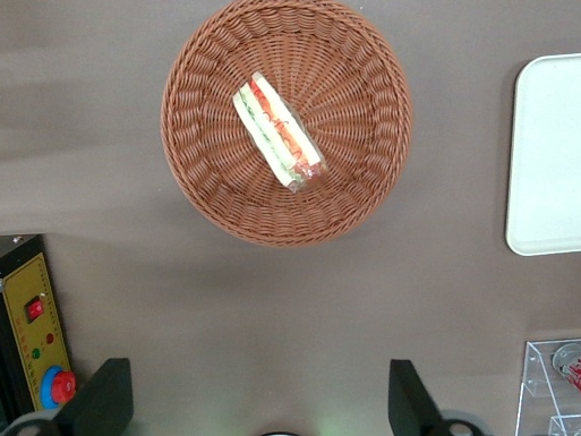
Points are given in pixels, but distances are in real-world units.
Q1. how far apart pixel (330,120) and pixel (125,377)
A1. About 45.3 cm

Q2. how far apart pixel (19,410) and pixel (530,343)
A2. About 71.3 cm

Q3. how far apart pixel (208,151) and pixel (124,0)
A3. About 20.0 cm

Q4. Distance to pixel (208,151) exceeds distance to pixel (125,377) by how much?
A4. About 41.8 cm

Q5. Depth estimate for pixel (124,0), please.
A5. About 52.4 cm

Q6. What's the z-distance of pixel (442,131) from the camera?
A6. About 57.0 cm

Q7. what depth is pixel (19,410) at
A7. About 53.8 cm

